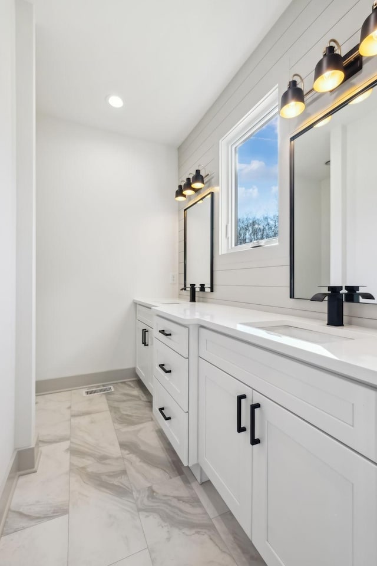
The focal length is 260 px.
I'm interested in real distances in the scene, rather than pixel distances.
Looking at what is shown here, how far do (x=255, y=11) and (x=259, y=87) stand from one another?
14.1 inches

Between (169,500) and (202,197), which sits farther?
(202,197)

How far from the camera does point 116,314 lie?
2.74 m

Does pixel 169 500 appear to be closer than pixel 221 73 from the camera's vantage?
Yes

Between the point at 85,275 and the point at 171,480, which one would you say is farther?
the point at 85,275

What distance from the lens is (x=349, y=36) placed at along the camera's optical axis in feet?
3.70

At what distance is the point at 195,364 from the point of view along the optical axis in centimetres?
132

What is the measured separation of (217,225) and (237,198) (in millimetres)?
271

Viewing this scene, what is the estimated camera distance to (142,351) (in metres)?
2.46

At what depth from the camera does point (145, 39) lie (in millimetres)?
1700

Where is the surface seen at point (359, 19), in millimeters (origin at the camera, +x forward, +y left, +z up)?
(1084, -711, 1092)

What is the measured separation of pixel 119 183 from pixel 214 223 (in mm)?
1193

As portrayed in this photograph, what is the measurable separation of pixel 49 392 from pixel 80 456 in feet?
3.62

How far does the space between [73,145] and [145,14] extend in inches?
53.3

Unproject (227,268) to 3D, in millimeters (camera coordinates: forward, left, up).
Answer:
(2080, -307, 115)

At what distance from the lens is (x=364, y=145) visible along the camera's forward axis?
1063mm

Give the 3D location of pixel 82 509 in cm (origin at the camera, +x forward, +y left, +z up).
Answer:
(120, 49, -104)

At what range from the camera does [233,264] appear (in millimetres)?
1993

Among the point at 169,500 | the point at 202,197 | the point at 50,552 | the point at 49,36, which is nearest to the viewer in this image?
the point at 50,552

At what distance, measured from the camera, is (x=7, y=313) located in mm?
1277

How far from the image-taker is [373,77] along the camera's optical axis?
101 cm

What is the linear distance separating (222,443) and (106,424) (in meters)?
1.16

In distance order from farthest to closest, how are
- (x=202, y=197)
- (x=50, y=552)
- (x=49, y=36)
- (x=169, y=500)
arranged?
(x=202, y=197)
(x=49, y=36)
(x=169, y=500)
(x=50, y=552)
